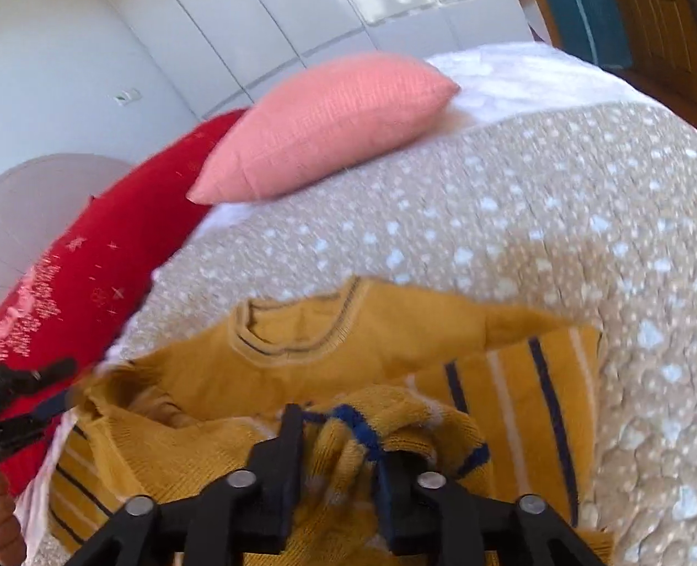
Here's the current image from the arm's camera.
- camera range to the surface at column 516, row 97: 18 in.
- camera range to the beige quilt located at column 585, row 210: 9 in.
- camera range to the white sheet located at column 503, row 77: 22 in.
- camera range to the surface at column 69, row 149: 50 in.
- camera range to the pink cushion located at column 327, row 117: 17 in.
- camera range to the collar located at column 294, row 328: 10 in.
